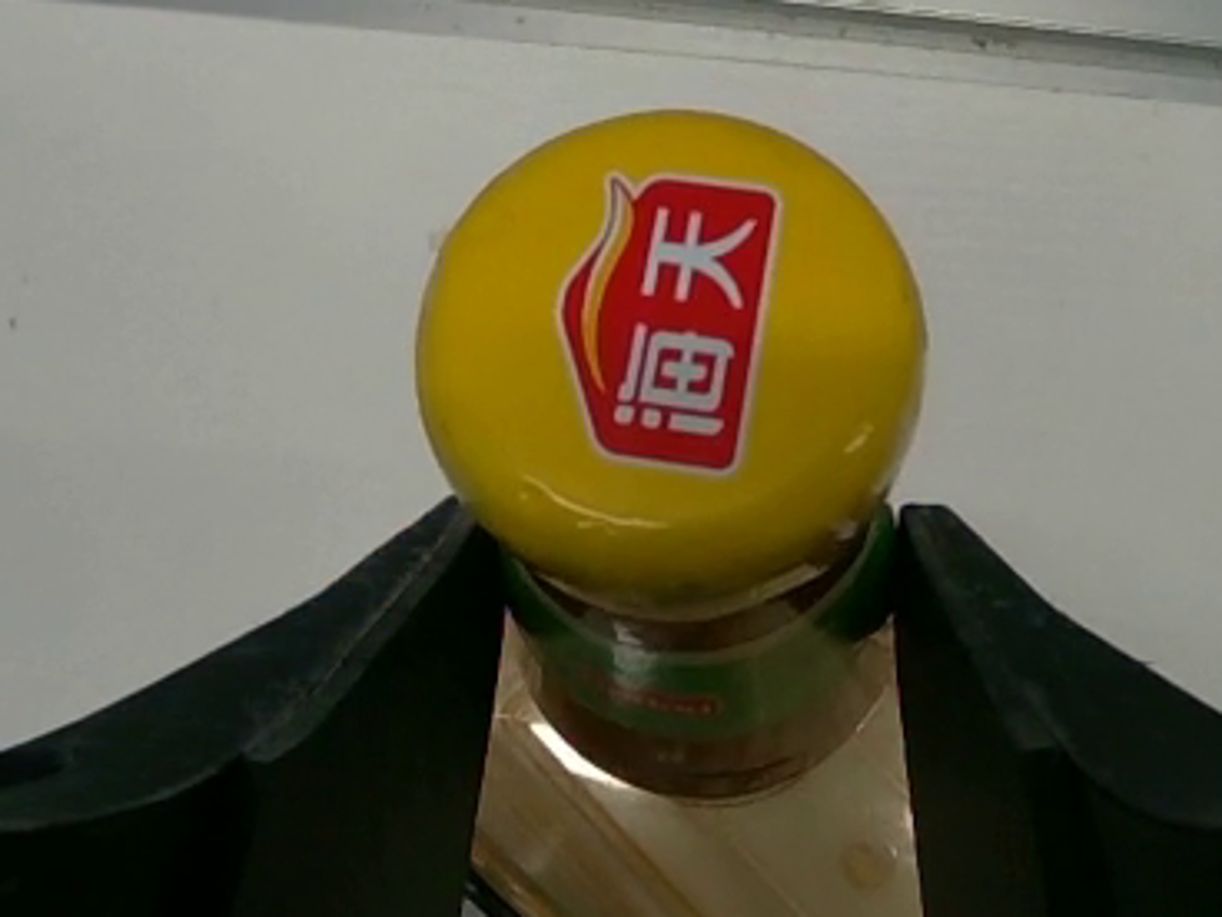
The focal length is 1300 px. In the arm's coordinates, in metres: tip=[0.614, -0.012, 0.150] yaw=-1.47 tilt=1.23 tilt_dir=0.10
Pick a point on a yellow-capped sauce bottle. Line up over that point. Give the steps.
Yellow-capped sauce bottle: at (672, 337)
Where the gripper would land: (700, 531)
Error right in the image ~ 0.000 m
Error up in the image ~ 0.000 m
Image right, in the arm's axes = (cos(yaw), sin(yaw)) = (cos(-1.47), sin(-1.47)) = (0.101, -0.995)
Image up, in the arm's axes = (-sin(yaw), cos(yaw)) = (0.995, 0.101)
Move = error right * image right + error up * image up = 0.000 * (0.101, -0.995) + 0.000 * (0.995, 0.101) = (0.000, 0.000) m
Goal = tip + move = (0.614, -0.012) + (0.000, 0.000) = (0.614, -0.012) m
Distance to move = sqrt(0.000**2 + 0.000**2) = 0.000 m
Lined up before the move (within 0.02 m)? 0.000 < 0.02, so yes
